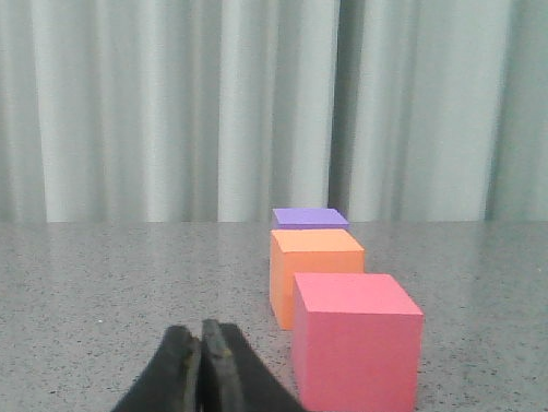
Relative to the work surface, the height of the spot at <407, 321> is 56 millimeters.
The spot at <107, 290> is 0 millimeters above the work surface.
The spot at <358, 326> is 52 millimeters above the work surface.
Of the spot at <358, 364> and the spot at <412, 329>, the spot at <358, 364> is lower.
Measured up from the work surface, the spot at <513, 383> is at 0 millimeters.
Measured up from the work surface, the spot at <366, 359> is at 33 millimeters.
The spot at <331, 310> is 60 millimeters above the work surface.
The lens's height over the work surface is 174 millimeters.
